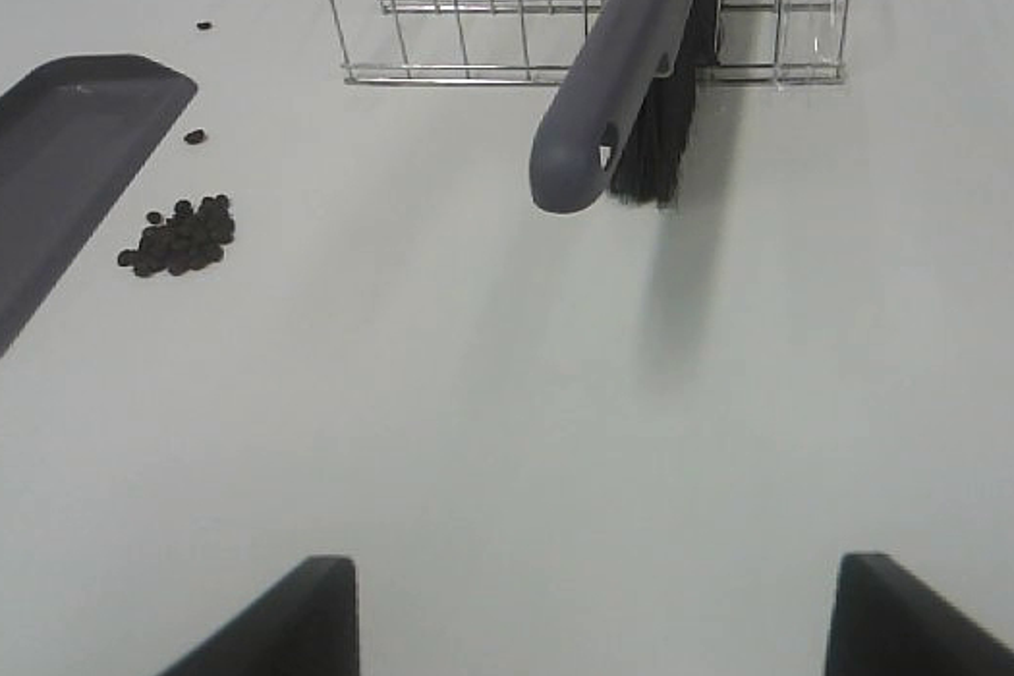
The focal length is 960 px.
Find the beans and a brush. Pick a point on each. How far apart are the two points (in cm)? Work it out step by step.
Beans: at (180, 234), depth ~ 51.2 cm
Brush: at (632, 66), depth ~ 36.4 cm
Offset in the image plane ~ 23.5 cm
Depth offset = 51.2 - 36.4 = 14.8 cm
Straight-line distance = sqrt(offset in the image plane**2 + depth offset**2) = sqrt(23.5**2 + 14.8**2) = 27.8 cm
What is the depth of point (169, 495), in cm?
41.0
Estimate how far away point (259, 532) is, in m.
0.395
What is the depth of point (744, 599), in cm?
35.8
